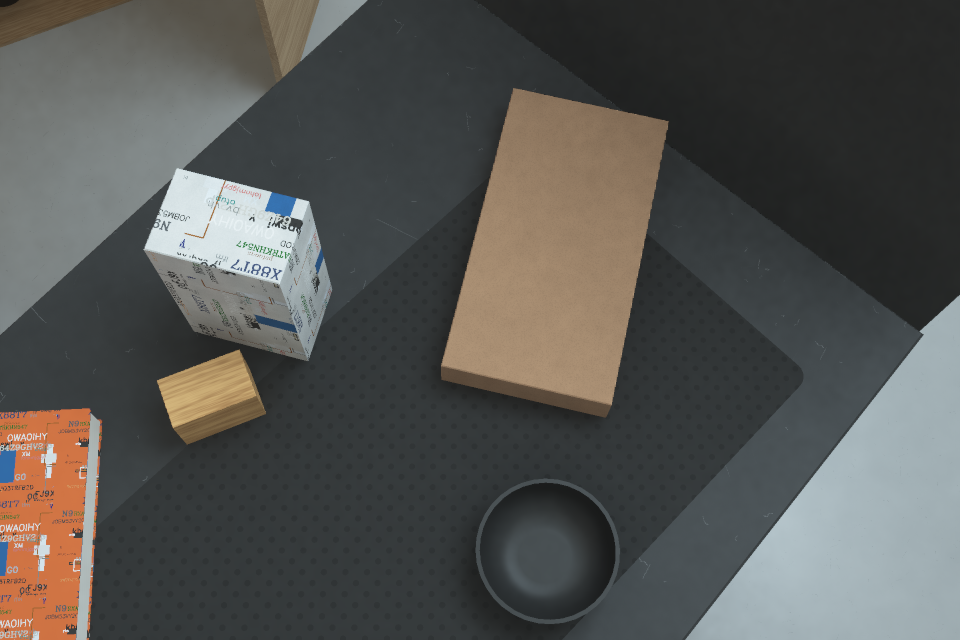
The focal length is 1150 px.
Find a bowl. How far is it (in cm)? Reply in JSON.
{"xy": [547, 551], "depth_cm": 85.3}
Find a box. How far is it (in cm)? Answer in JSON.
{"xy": [556, 253], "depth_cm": 90.4}
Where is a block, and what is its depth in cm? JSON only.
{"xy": [211, 397], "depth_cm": 84.3}
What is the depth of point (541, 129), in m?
0.942
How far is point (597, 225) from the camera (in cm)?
91.3
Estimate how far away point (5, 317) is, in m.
1.900
